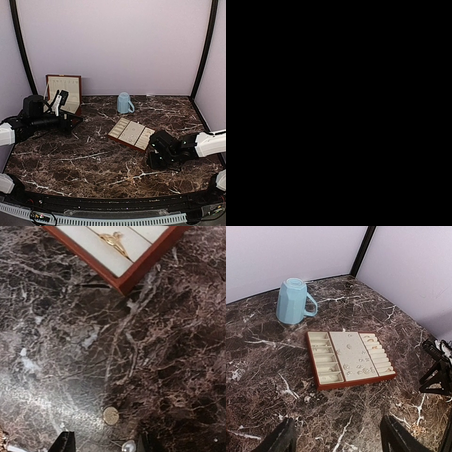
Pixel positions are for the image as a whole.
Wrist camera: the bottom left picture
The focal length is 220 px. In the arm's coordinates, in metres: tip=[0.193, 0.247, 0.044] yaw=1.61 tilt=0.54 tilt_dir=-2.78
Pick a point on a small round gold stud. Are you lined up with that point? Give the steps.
Small round gold stud: pixel (110, 416)
Where the gripper would land: (117, 417)
Error right in the image ≈ -0.005 m
Error up in the image ≈ 0.001 m
Image right, in the arm's axes = (cos(yaw), sin(yaw)) = (cos(1.61), sin(1.61)) = (-0.039, 0.999)
Image up, in the arm's axes = (-sin(yaw), cos(yaw)) = (-0.999, -0.039)
Move = error right · image right + error up · image up = -0.005 · (-0.039, 0.999) + 0.001 · (-0.999, -0.039) = (-0.001, -0.005) m
Target = tip + move = (0.193, 0.247) + (-0.001, -0.005) = (0.192, 0.242) m
Distance to move = √((-0.001)² + (-0.005)²) = 0.005 m
Lined up (within 0.02 m)? 0.005 < 0.02, so yes
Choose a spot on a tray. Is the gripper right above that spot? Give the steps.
Tray: pixel (129, 282)
Where the gripper would land: (117, 417)
Error right in the image ≈ 0.009 m
Error up in the image ≈ 0.077 m
Image right, in the arm's axes = (cos(yaw), sin(yaw)) = (cos(1.61), sin(1.61)) = (-0.039, 0.999)
Image up, in the arm's axes = (-sin(yaw), cos(yaw)) = (-0.999, -0.039)
Move = error right · image right + error up · image up = 0.009 · (-0.039, 0.999) + 0.077 · (-0.999, -0.039) = (-0.077, 0.006) m
Target = tip + move = (0.193, 0.247) + (-0.077, 0.006) = (0.116, 0.253) m
Distance to move = √((-0.077)² + 0.006²) = 0.077 m
Lined up (within 0.02 m)? 0.077 ≥ 0.02, so no
